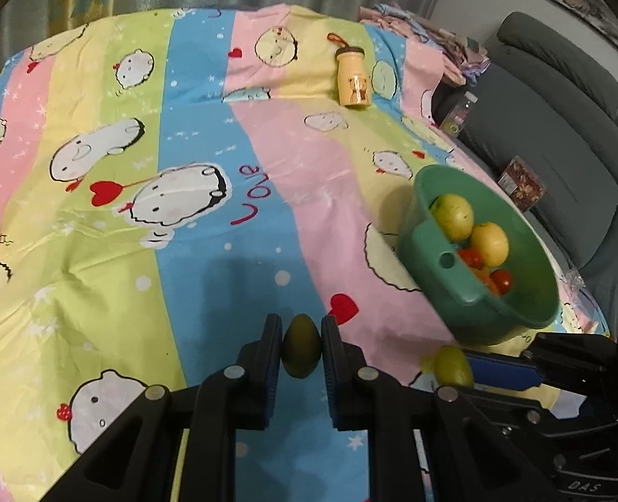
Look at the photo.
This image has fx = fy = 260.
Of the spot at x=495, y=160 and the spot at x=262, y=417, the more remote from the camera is the spot at x=495, y=160.
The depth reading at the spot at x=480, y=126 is fifty-nine centimetres.
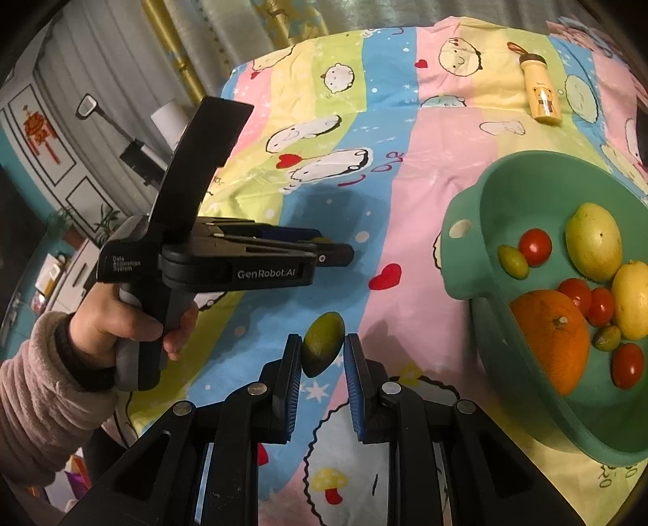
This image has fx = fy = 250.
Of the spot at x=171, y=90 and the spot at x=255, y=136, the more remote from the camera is the spot at x=171, y=90.
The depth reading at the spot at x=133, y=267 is nine centimetres.
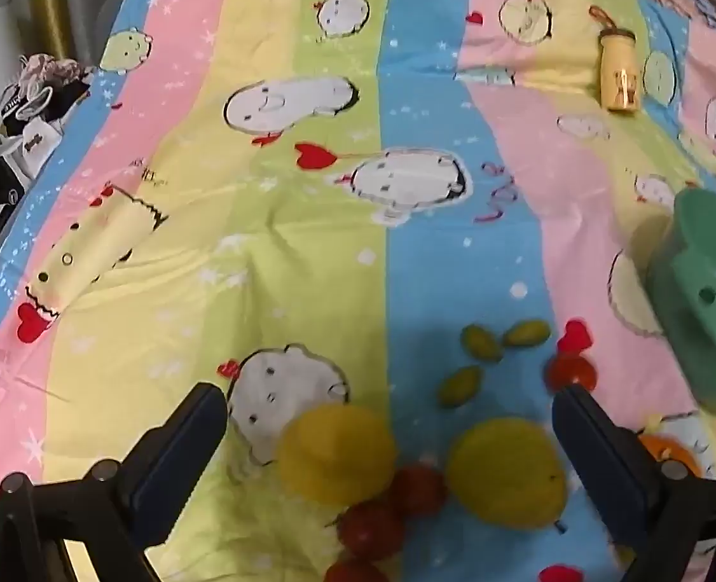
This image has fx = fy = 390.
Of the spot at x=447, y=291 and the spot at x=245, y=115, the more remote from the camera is the spot at x=245, y=115.
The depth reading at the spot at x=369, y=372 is twenty-three centimetres.
